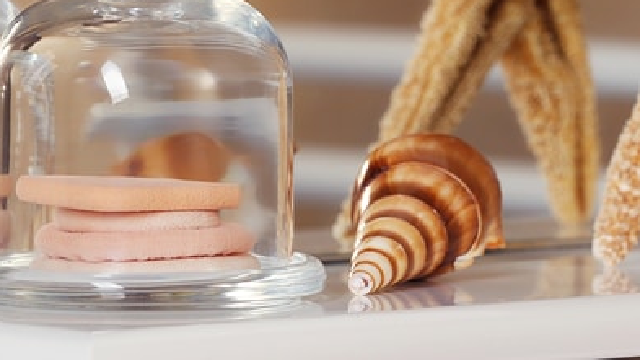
* **the glass cloche @ (140, 144) camera range (cm):** 76.5
* **gripper opening for the spiral seashell @ (422, 210) (cm):** 4.0
* **spatial distance the spiral seashell @ (422, 210) to the glass cloche @ (140, 144) (cm):** 8.0
